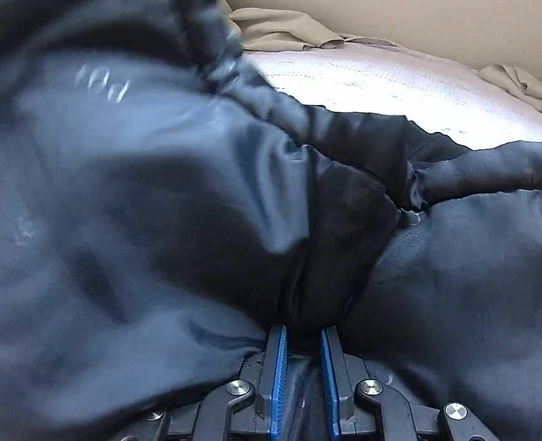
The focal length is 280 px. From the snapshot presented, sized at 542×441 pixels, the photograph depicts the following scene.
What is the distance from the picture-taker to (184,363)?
0.240 ft

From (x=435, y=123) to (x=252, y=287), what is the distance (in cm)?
30.3

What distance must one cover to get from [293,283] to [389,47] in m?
0.754

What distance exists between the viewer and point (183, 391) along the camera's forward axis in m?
0.066

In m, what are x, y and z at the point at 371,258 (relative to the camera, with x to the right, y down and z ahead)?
(0.040, 0.015, 0.108)

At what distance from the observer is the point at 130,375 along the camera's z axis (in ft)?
0.206

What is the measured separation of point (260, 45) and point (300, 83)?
30.3cm

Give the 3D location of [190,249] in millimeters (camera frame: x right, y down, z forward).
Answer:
(-28, 9, 94)

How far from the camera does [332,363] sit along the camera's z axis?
0.255 ft

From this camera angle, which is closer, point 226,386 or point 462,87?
point 226,386

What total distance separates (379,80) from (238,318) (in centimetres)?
43.4

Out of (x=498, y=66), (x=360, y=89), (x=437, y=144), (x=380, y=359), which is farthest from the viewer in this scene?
(x=498, y=66)

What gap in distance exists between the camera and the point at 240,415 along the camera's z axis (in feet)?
0.194

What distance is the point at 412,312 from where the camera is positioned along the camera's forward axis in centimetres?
8.8

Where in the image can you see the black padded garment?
(507,272)

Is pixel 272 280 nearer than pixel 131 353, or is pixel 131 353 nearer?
pixel 131 353

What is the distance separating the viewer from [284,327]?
10.3cm

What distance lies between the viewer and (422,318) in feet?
0.278
